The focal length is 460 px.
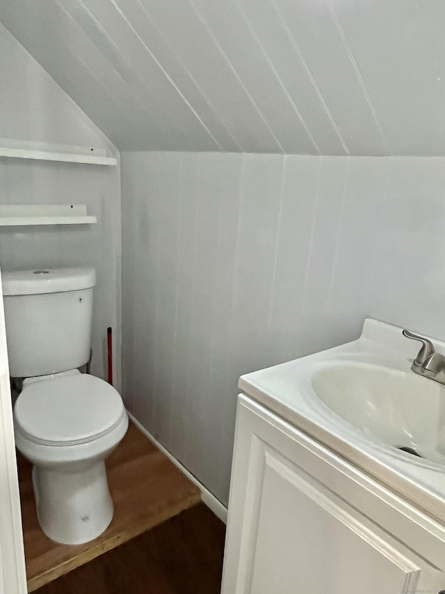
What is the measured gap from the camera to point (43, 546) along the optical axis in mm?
1613

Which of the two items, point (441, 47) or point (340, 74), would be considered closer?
point (441, 47)

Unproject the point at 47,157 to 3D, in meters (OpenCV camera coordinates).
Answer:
(-0.68, -0.54, 1.77)

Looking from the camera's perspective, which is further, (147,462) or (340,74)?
(147,462)

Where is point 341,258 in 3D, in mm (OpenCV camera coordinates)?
(334, -109, 1275)

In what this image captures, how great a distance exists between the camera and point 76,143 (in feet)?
6.49

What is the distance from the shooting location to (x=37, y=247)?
6.57 feet

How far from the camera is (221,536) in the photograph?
1.74 meters

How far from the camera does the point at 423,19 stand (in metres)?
0.80

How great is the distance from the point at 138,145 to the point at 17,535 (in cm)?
148

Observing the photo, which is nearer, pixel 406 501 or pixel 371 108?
pixel 406 501

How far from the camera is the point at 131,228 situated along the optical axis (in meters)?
2.13

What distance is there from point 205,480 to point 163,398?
411 millimetres

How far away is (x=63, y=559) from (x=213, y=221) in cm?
129

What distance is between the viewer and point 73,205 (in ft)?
6.64

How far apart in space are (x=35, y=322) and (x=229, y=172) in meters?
0.95

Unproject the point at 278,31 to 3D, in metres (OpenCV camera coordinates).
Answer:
(0.12, -0.59, 1.01)

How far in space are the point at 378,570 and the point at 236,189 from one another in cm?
115

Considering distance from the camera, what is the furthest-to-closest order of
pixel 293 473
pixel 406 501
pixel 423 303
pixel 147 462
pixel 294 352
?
pixel 147 462 > pixel 294 352 > pixel 423 303 > pixel 293 473 > pixel 406 501

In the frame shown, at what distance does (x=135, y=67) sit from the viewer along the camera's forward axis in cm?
147

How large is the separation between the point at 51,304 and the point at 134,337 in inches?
20.7

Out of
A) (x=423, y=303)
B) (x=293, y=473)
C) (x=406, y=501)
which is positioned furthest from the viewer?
(x=423, y=303)

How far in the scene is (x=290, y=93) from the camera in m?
1.14
